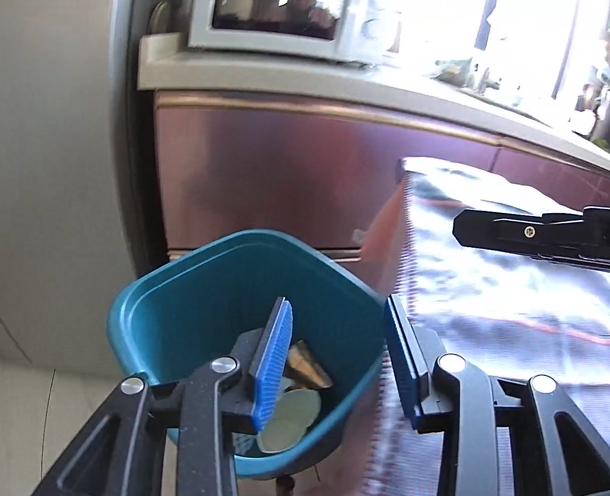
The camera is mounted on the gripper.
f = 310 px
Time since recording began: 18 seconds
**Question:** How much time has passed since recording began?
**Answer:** 18 seconds have passed since recording began.

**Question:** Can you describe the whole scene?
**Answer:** Black gripper fingers reach into view above a teal bin holding a few items, next to a surface draped with a pale patterned cloth. Behind them are shiny reddish cabinets under a light counter with a white microwave on it. Bright light comes in at the upper right, and a grey appliance or panel stands on the left.

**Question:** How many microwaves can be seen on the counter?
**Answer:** There is one microwave.

**Question:** Which is the far one, the teal bin located at column 170, row 304 or the point located at column 309, row 366? Format: JSON
**Answer:** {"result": "point located at column 309, row 366"}

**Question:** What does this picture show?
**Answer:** It shows a robotic gripper in a kitchen, with an open bin below it and a cloth-covered surface beside it.

